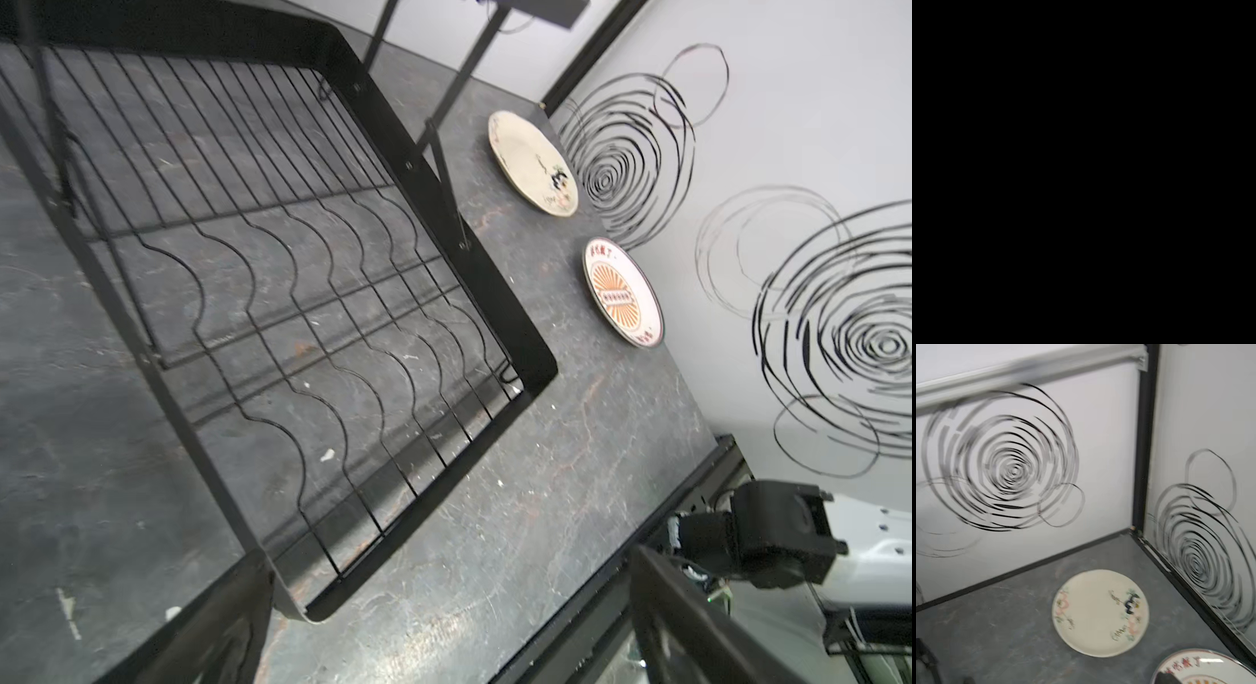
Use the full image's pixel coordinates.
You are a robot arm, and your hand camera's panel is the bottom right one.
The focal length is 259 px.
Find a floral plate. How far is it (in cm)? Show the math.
Pixel: (1100, 611)
Edge pixels: (1067, 580), (1133, 646)
Apparent span = √((1133 - 1067)² + (646 - 580)²) = 93 px
Actual span ≈ 19.3 cm
Distance from the camera = focal length · actual span / apparent span = 259 · 19.3 / 93 = 53.7 cm
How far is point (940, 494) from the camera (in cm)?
54.8
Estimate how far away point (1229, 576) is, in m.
0.494
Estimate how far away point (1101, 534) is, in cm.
74.8
